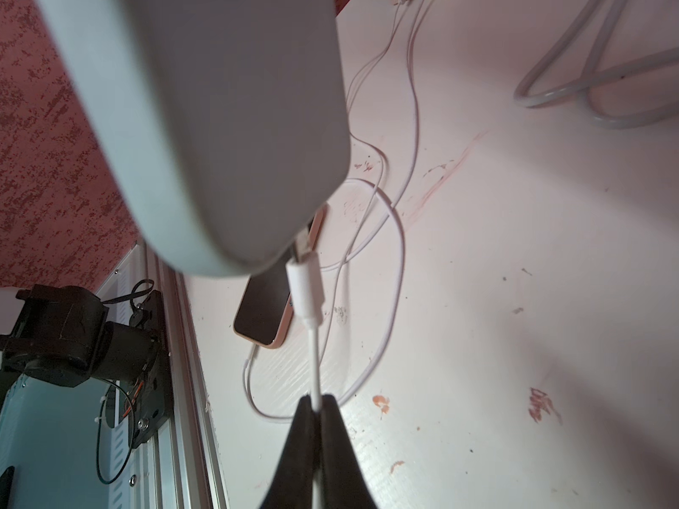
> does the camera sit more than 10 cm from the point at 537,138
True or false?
True
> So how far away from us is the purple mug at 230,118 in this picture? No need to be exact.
I can't find the purple mug in this picture.
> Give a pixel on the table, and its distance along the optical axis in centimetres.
528,265, 20 cm
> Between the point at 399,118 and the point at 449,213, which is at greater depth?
The point at 399,118
